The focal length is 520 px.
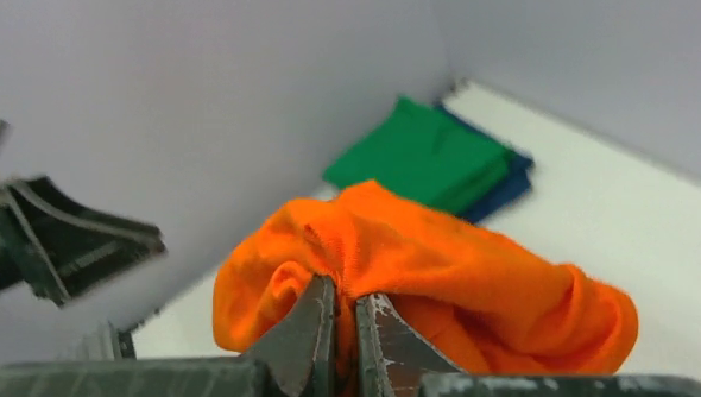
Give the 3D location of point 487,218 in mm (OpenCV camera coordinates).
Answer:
(180, 26, 676)

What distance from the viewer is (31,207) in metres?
0.381

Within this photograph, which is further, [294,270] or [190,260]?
[190,260]

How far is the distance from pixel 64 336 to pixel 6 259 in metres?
0.502

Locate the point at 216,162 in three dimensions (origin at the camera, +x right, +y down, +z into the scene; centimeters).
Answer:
(-21.0, -5.7, 81.0)

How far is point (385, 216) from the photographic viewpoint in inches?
5.68

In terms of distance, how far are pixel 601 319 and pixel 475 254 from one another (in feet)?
0.152

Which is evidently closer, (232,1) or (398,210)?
(398,210)

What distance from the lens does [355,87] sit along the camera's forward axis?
86.6 centimetres

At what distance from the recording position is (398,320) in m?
0.102

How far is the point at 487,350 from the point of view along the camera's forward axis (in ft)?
0.459

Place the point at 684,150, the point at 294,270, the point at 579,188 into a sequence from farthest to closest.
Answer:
the point at 579,188, the point at 684,150, the point at 294,270

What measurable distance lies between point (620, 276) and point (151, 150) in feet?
2.083

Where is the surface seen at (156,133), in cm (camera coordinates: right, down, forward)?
(-28.1, -9.4, 74.7)

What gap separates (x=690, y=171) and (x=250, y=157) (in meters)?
0.609

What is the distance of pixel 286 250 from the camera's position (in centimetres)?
13.8

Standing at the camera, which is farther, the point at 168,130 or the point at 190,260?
the point at 190,260

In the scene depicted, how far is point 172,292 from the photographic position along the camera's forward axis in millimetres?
877

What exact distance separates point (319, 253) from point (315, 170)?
77.4cm

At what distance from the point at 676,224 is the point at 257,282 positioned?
0.567m

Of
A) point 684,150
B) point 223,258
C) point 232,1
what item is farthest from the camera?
point 223,258

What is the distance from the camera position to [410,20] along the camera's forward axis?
2.813 ft

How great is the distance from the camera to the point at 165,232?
0.821 meters
